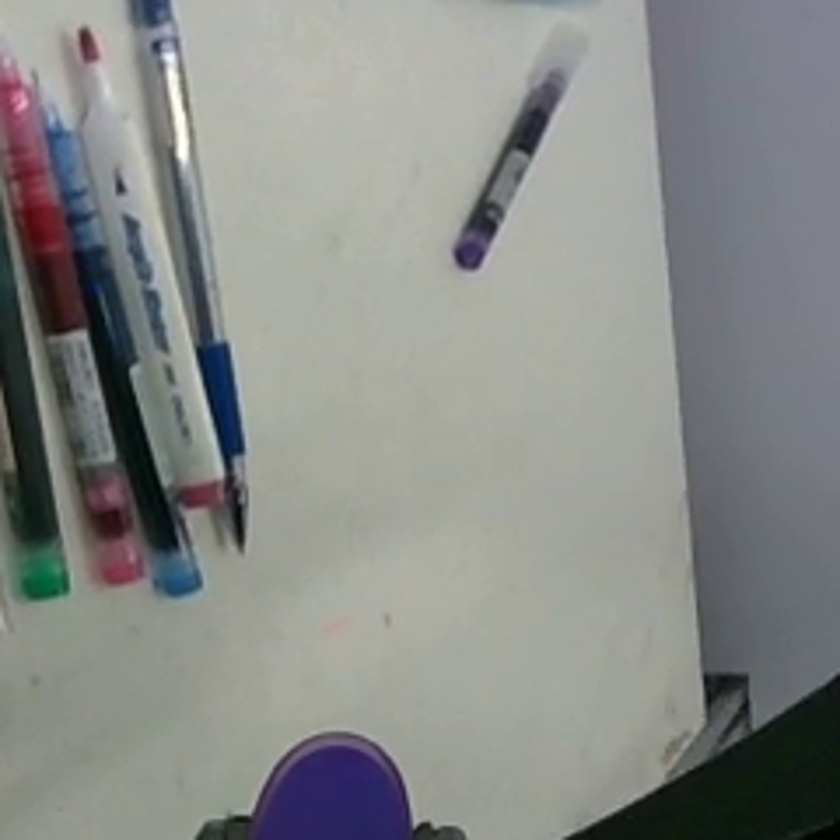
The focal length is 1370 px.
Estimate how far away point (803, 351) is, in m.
0.699
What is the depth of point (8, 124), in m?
0.284
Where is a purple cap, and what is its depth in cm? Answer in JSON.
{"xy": [330, 827], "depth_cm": 12.8}
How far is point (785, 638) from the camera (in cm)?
75.7
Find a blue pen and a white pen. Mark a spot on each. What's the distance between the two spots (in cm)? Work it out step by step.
Blue pen: pixel (152, 5), depth ≈ 32.3 cm
White pen: pixel (169, 376), depth ≈ 32.5 cm
Offset in the image plane ≈ 8.8 cm
Depth offset = 32.5 - 32.3 = 0.2 cm
Total distance = sqrt(offset in the image plane^2 + depth offset^2) = sqrt(8.8^2 + 0.2^2) = 8.8 cm
